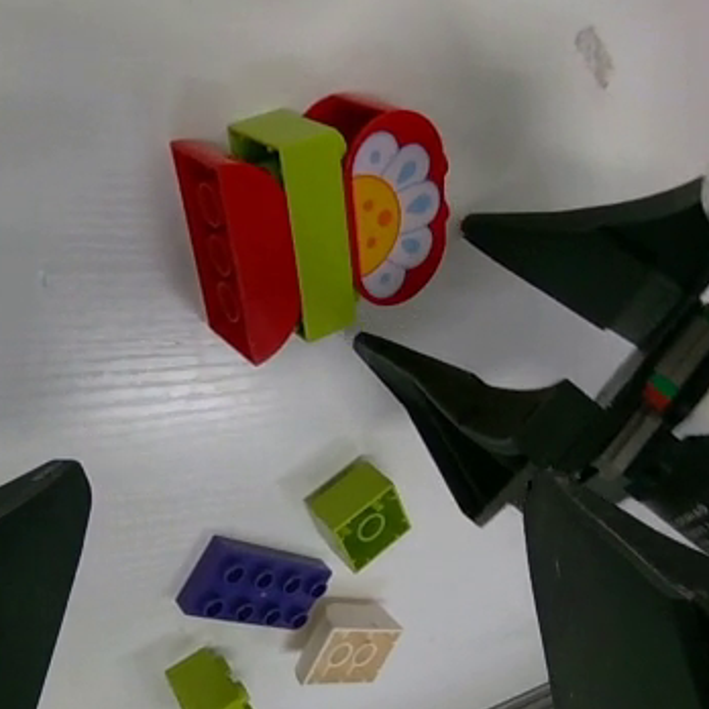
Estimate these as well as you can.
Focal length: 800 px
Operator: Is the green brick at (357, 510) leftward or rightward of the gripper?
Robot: right
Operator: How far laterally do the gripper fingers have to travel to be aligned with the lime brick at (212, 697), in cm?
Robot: It's 4.0 centimetres left.
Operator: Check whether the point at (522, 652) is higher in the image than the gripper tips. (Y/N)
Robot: N.
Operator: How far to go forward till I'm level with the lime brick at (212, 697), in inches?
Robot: 1.0 inches forward.
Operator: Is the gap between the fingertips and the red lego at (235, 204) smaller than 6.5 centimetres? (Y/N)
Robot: N.
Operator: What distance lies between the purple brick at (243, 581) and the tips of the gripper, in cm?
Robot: My estimate: 17.7 centimetres.
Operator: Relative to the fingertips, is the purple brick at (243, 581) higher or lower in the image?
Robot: The purple brick at (243, 581) is lower in the image.
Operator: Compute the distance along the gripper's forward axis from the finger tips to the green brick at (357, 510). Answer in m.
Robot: The green brick at (357, 510) is 0.084 metres ahead.
